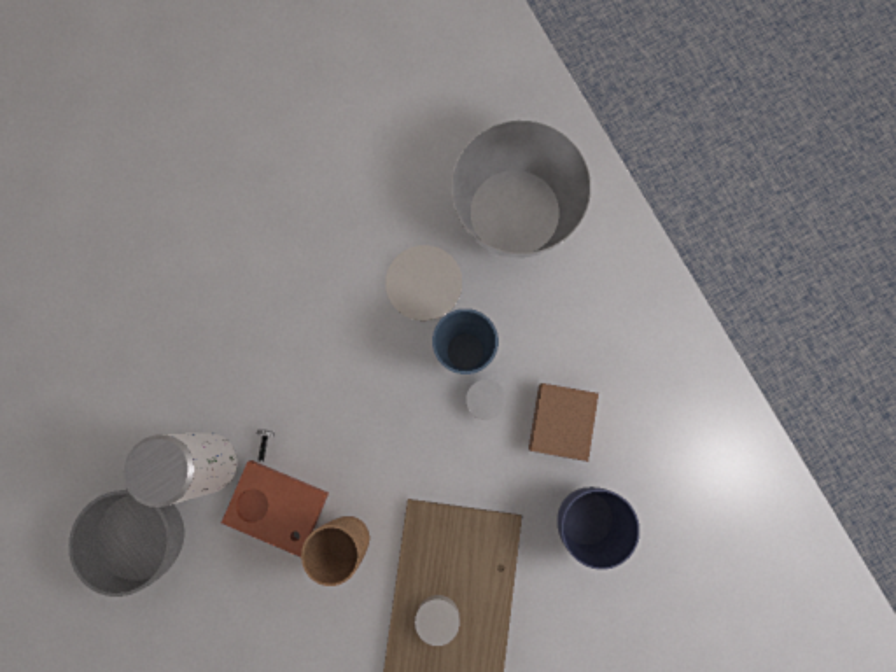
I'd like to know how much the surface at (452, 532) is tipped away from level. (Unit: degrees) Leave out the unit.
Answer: 0
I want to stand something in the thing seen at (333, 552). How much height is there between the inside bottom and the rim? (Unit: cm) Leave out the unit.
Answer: 8.8
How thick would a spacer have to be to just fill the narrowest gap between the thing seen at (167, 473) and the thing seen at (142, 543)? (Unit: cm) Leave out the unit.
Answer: 1.9
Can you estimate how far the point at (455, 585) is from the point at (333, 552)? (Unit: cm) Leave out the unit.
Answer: 13.6
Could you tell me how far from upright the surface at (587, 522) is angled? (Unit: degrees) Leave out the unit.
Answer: 90
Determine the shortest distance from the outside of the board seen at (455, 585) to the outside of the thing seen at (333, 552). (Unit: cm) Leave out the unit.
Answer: 3.4
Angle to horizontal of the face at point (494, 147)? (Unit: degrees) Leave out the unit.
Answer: 77
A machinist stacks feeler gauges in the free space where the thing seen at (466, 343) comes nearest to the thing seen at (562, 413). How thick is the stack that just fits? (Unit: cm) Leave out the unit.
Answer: 6.3
